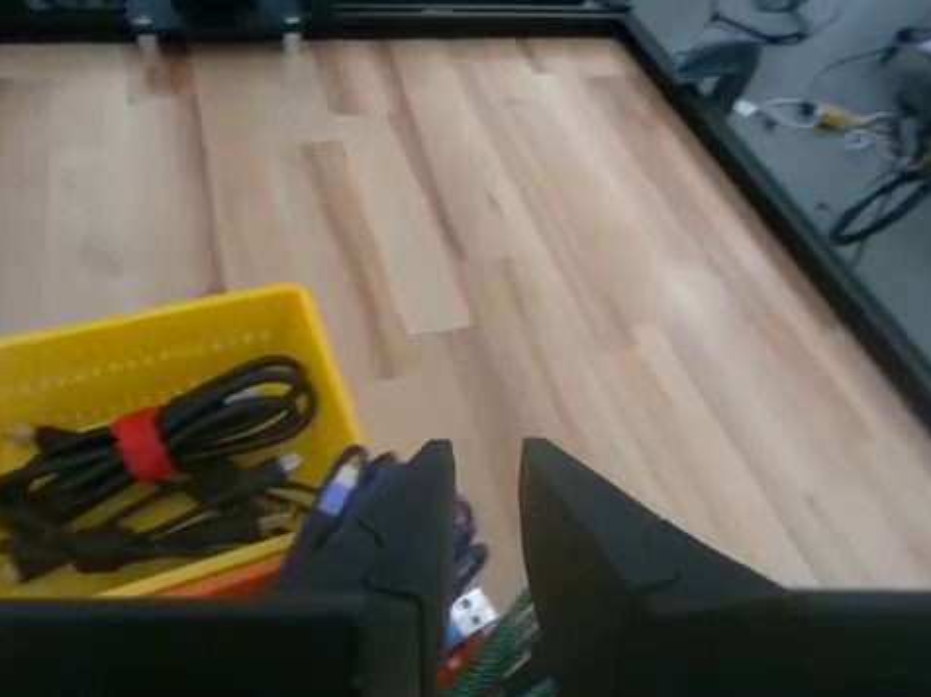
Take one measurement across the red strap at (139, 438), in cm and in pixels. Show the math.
True size: about 2.7 cm
Edges: (133, 413), (150, 479)
Apparent size = sqrt((150 - 133)^2 + (479 - 413)^2) = 68 px
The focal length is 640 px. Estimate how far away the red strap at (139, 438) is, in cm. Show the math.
Depth = focal length * true size / apparent size = 640 * 2.7 / 68 = 25.4 cm
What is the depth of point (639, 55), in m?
0.576
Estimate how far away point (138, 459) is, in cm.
24.2
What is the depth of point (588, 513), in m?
0.076
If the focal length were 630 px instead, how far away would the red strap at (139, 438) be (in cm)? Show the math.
Depth = focal length * true size / apparent size = 630 * 2.7 / 68 = 25.0 cm
